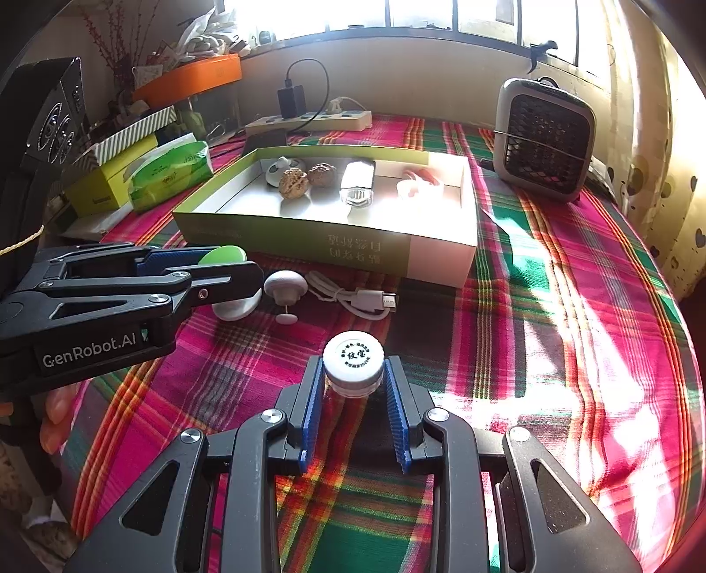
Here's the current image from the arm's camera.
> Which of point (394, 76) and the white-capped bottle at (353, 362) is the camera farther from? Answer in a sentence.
Out of point (394, 76) and the white-capped bottle at (353, 362), the one further from the camera is point (394, 76).
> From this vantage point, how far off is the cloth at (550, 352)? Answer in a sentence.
The depth of the cloth at (550, 352) is 12.6 cm.
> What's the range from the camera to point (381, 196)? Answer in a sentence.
Relative to the camera, point (381, 196) sits at a depth of 23.9 cm.
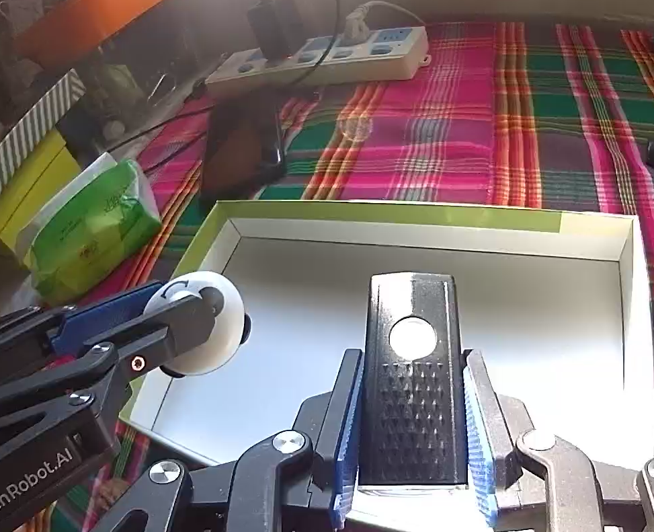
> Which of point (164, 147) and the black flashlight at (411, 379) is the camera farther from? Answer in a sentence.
Out of point (164, 147) and the black flashlight at (411, 379), the one further from the camera is point (164, 147).
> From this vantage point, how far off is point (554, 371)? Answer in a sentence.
The depth of point (554, 371) is 15.9 cm.
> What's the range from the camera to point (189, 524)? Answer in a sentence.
Relative to the camera, point (189, 524) sits at a depth of 6.7 cm.
